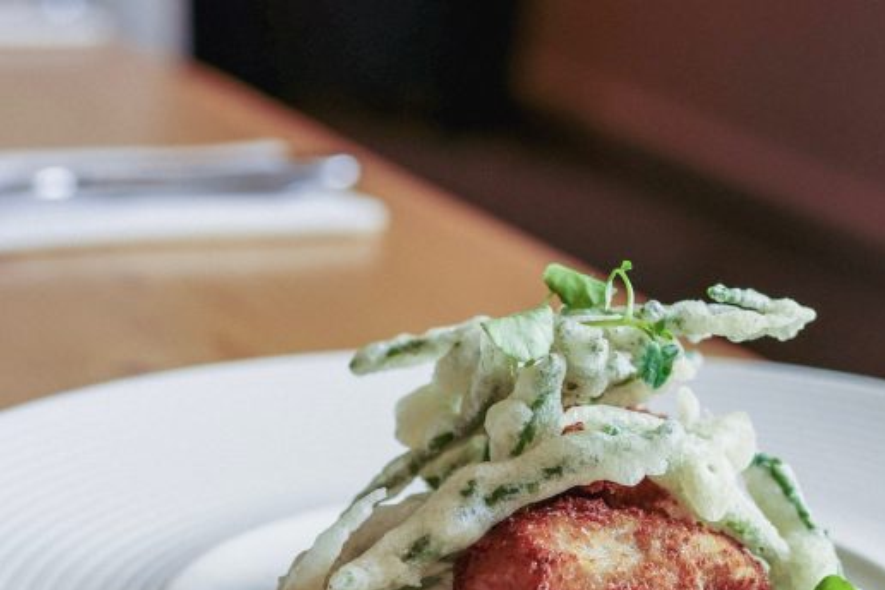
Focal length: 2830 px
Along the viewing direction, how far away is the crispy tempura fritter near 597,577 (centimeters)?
Approximately 53.4 cm.

